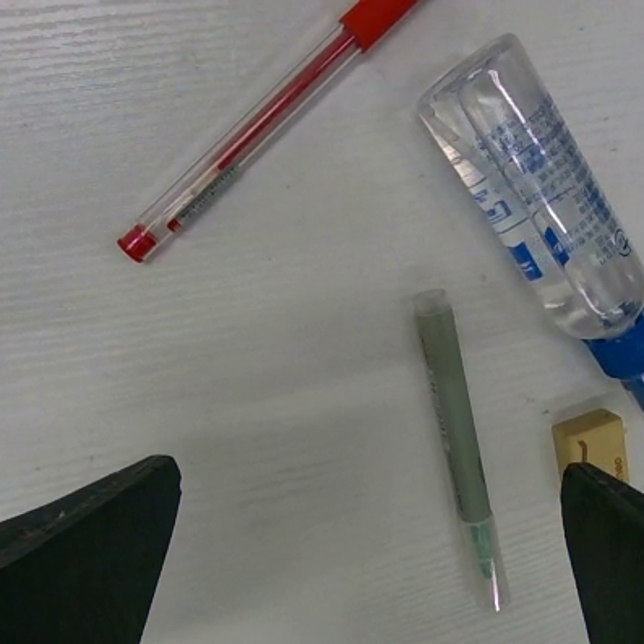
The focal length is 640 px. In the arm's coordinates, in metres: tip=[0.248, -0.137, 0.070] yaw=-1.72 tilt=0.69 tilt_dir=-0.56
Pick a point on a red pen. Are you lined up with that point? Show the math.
Red pen: pixel (365, 25)
Where the gripper would land if it went straight down: (317, 409)
Offset right in the image ~ 0.014 m
Offset up in the image ~ 0.108 m
Image right, in the arm's axes = (cos(yaw), sin(yaw)) = (cos(-1.72), sin(-1.72)) = (-0.149, -0.989)
Image up, in the arm's axes = (-sin(yaw), cos(yaw)) = (0.989, -0.149)
Move = offset right * image right + offset up * image up = 0.014 * (-0.149, -0.989) + 0.108 * (0.989, -0.149) = (0.105, -0.030) m
New position = tip + move = (0.248, -0.137) + (0.105, -0.030) = (0.353, -0.167) m
Length of the move = sqrt(0.105**2 + (-0.030)**2) = 0.109 m
Lined up (within 0.02 m)? 0.109 >= 0.02, so no
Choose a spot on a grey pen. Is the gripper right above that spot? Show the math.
Grey pen: pixel (433, 312)
Where the gripper would land if it went straight down: (317, 409)
Offset right in the image ~ 0.037 m
Offset up in the image ~ 0.030 m
Image right, in the arm's axes = (cos(yaw), sin(yaw)) = (cos(-1.72), sin(-1.72)) = (-0.149, -0.989)
Image up, in the arm's axes = (-sin(yaw), cos(yaw)) = (0.989, -0.149)
Move = offset right * image right + offset up * image up = 0.037 * (-0.149, -0.989) + 0.030 * (0.989, -0.149) = (0.024, -0.041) m
New position = tip + move = (0.248, -0.137) + (0.024, -0.041) = (0.272, -0.178) m
Length of the move = sqrt(0.024**2 + (-0.041)**2) = 0.048 m
Lined up (within 0.02 m)? 0.048 >= 0.02, so no
